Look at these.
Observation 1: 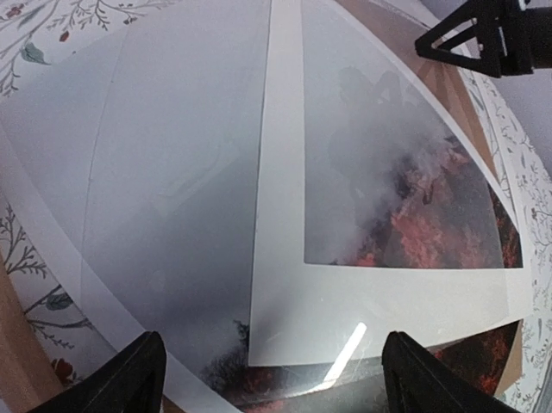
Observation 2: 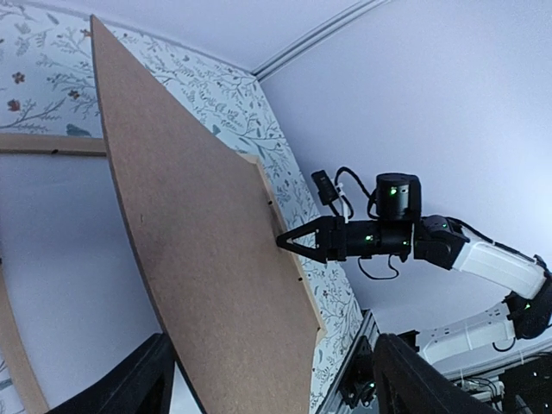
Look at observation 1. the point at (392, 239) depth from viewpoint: 165 millimetres
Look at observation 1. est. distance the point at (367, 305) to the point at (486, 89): 359 millimetres
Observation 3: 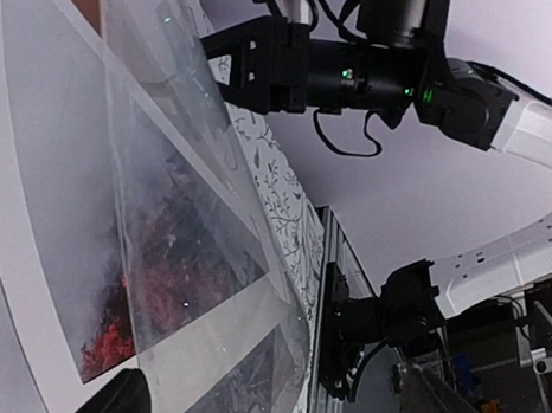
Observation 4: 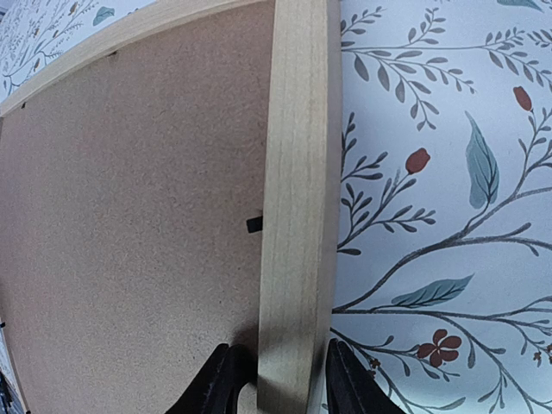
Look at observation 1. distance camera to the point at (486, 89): 308 millimetres
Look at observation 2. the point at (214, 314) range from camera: 136 millimetres
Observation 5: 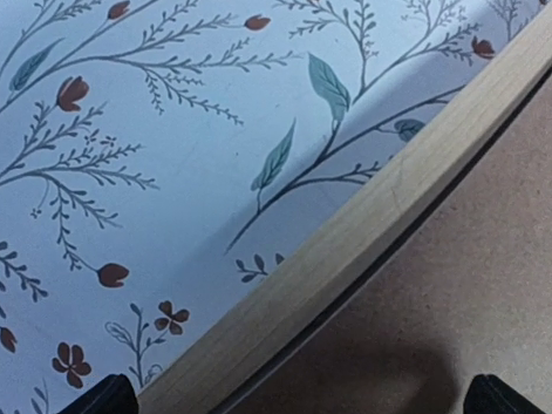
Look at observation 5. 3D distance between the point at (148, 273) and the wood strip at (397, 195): 87 millimetres
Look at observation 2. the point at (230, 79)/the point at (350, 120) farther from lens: the point at (350, 120)
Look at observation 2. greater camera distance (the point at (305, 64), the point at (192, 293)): the point at (305, 64)
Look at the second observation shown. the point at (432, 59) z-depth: 587 millimetres
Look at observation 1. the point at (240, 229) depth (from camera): 138 millimetres
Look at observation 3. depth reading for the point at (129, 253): 237 millimetres
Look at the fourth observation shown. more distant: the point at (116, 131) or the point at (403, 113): the point at (116, 131)
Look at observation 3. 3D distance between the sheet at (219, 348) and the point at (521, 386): 3503 millimetres
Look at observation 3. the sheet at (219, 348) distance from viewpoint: 292 millimetres
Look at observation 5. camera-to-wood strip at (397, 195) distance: 113 millimetres
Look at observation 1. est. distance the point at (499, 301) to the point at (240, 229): 227 millimetres
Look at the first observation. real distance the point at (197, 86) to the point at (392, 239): 145 millimetres
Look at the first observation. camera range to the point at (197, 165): 140 millimetres
